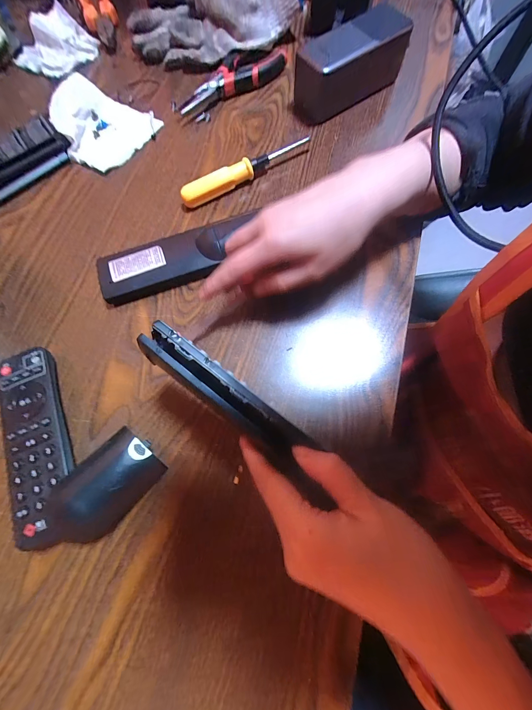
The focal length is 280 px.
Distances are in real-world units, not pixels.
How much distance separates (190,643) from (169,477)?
0.110m

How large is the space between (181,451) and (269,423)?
10.5cm

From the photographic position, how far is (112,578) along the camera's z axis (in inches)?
7.77

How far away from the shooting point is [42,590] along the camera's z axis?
196mm

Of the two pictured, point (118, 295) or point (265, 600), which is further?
point (118, 295)

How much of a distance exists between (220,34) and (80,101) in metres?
0.195

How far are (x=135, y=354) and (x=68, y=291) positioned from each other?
10.5 centimetres

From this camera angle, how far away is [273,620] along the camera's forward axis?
0.185 metres

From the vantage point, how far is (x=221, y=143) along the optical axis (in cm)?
34.5

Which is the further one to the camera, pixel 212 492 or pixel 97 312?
pixel 97 312

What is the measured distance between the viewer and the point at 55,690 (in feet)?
0.572

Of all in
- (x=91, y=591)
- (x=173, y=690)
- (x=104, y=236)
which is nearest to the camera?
(x=173, y=690)

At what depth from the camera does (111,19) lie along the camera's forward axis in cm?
41.8

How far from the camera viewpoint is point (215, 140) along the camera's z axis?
1.144 ft

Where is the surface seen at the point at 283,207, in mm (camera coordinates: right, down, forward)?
(13, -107, 208)

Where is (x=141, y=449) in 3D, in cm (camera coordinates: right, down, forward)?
(-9.6, 7.4, 21.2)

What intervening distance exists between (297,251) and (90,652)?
12.44 inches

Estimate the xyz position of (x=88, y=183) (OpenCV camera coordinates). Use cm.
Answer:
(-20.4, -19.6, 32.9)

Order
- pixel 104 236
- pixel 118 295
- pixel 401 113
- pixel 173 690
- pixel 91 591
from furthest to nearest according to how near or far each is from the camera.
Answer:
pixel 401 113, pixel 104 236, pixel 118 295, pixel 91 591, pixel 173 690

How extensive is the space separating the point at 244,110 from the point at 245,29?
10.5cm

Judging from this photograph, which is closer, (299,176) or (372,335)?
(372,335)

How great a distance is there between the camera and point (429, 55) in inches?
14.68

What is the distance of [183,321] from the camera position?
0.269 m
